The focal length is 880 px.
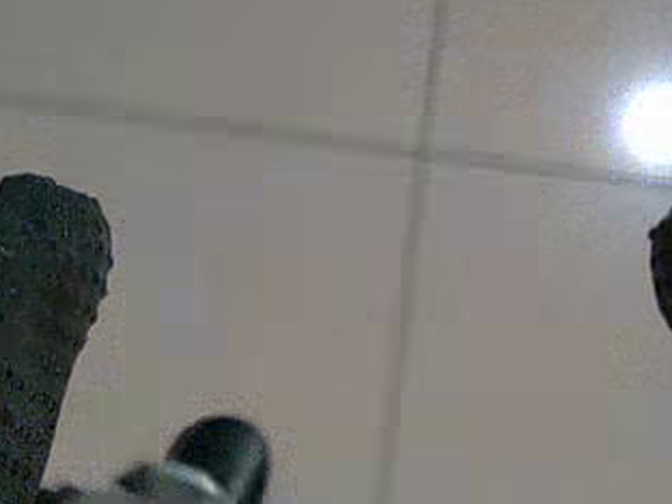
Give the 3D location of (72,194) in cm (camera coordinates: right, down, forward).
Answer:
(-2.9, -0.6, 9.4)

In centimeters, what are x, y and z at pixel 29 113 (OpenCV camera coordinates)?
(-22.6, -10.3, 62.6)

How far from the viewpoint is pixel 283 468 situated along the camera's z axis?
633mm

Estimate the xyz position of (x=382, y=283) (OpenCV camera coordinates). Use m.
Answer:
(0.033, 0.021, 0.642)

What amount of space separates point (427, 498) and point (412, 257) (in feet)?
0.56

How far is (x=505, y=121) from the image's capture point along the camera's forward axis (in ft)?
2.12

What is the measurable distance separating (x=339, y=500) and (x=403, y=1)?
0.37 meters

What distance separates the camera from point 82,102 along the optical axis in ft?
2.06

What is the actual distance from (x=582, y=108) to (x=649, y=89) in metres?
0.06

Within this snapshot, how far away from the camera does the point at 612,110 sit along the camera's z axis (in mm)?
652

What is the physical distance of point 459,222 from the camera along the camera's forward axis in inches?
25.44

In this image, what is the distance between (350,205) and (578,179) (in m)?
0.17

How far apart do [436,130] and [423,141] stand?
0.01 metres

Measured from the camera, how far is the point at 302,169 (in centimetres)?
63.6

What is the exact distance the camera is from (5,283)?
76mm

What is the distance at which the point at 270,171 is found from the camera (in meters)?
0.63

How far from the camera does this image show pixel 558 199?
64.9 cm

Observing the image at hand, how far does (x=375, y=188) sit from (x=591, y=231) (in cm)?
16.5
